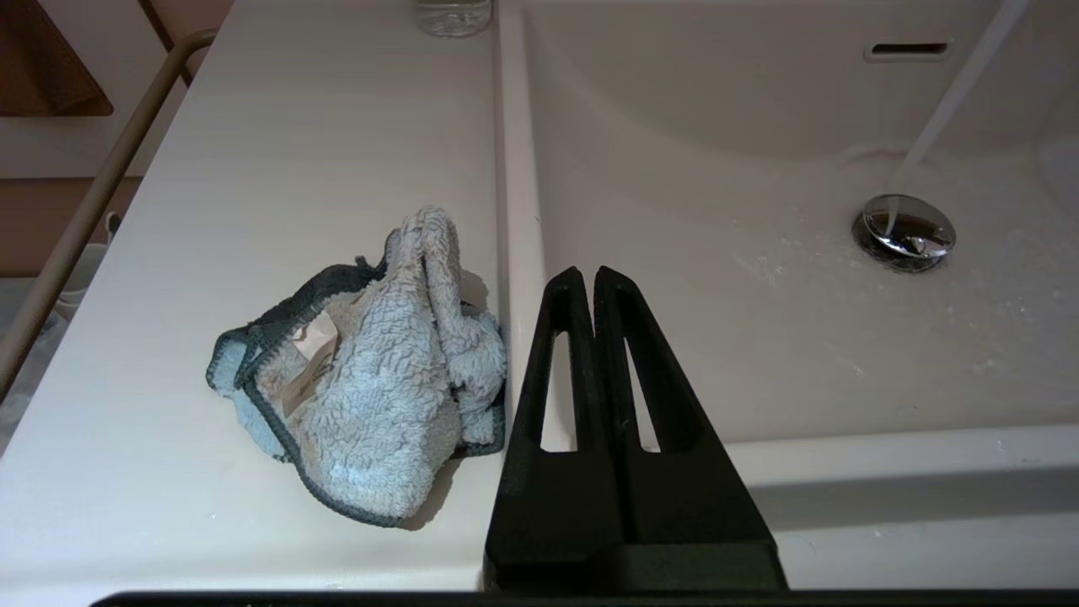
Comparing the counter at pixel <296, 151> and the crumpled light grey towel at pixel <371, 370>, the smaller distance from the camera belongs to the crumpled light grey towel.
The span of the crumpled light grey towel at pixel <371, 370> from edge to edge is 114 millimetres.
